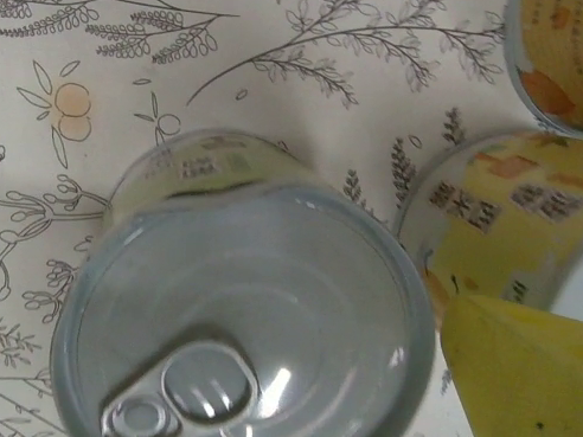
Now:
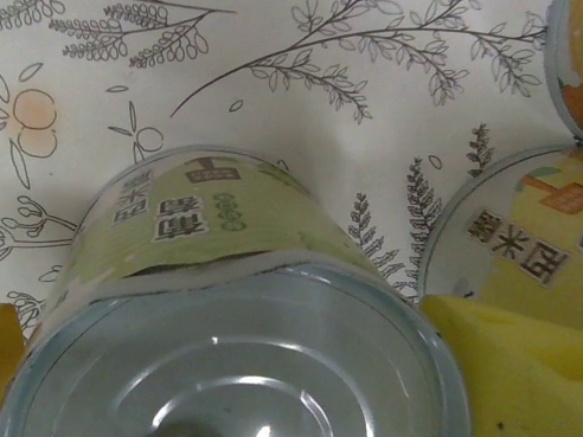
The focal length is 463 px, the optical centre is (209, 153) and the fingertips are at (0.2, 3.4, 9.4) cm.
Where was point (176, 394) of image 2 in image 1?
[200, 299]
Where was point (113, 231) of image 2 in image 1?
[142, 182]
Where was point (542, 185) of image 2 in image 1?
[489, 158]
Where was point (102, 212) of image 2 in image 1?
[132, 180]
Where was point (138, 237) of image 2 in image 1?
[163, 180]
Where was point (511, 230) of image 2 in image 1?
[461, 195]
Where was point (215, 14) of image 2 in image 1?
[222, 18]
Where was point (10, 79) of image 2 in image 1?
[52, 75]
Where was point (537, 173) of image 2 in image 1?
[487, 150]
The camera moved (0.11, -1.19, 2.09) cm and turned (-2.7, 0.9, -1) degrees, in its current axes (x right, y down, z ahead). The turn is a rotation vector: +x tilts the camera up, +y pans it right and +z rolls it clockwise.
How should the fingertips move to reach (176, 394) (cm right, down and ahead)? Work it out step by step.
Same point in image 1: (200, 299)
Lens distortion: small
Corrected for the turn = (200, 299) rotated by (2.7, -0.9, 1) degrees = (191, 275)
Shift in y = 275 - 394 = -119 px
Pixels from centre = 275 - 153 = 122 px
Depth = (focal length * move down - pixels from centre * move ahead) / shift = (463 * (-1.19) - 122 * 2.09) / (-119) = (-550.97 - 254.98) / (-119) = -805.95 / (-119) = 6.8 cm
Right of the camera = (x - centre x) * depth / focal length = (176 - 209) * 6.8 / 463 = -0.5 cm
Down from the camera = (y - centre y) * depth / focal length = (394 - 153) * 6.8 / 463 = 3.5 cm
From the fingertips = (right, down, depth) - fingertips = (-0.5, 3.5, 6.8) - (0.2, 3.4, 9.4) = (-0.7, 0.1, -2.6) cm
Between the fingers? maybe
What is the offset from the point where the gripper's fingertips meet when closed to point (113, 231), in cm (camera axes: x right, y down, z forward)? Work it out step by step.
Same point in image 1: (142, 182)
Lens distortion: small
Corrected for the turn = (142, 182) rotated by (2.7, -0.9, 1) degrees = (134, 159)
Shift in y = 159 - 231 = -72 px
Pixels from centre = 159 - 153 = 6 px
Depth = (focal length * move down - pixels from centre * move ahead) / shift = (463 * (-1.19) - 6 * 2.09) / (-72) = (-550.97 - 12.54) / (-72) = -563.51 / (-72) = 7.8 cm
Right of the camera = (x - centre x) * depth / focal length = (113 - 209) * 7.8 / 463 = -1.6 cm
Down from the camera = (y - centre y) * depth / focal length = (231 - 153) * 7.8 / 463 = 1.3 cm
From the fingertips = (right, down, depth) - fingertips = (-1.6, 1.3, 7.8) - (0.2, 3.4, 9.4) = (-1.8, -2.1, -1.6) cm
Between the fingers? no
